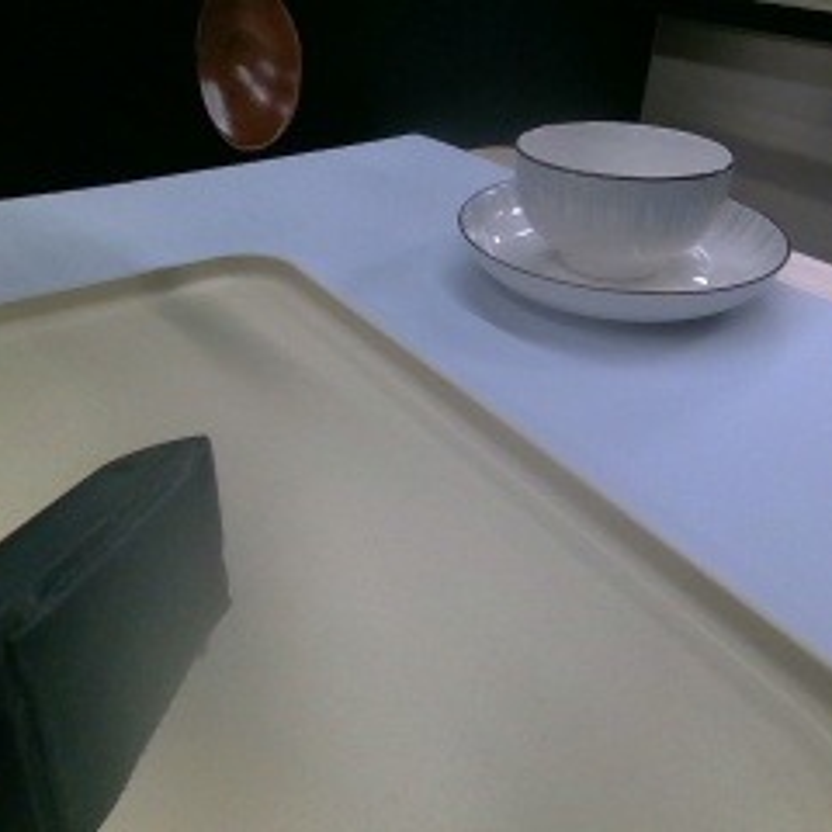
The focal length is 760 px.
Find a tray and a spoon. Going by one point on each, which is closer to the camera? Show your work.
Tray: pixel (480, 667), depth ≈ 20.8 cm
Spoon: pixel (247, 43), depth ≈ 28.6 cm
Depths: 20.8 < 28.6
Closer to the camera: tray
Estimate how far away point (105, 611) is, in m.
0.066
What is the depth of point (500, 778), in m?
0.182
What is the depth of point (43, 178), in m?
0.721
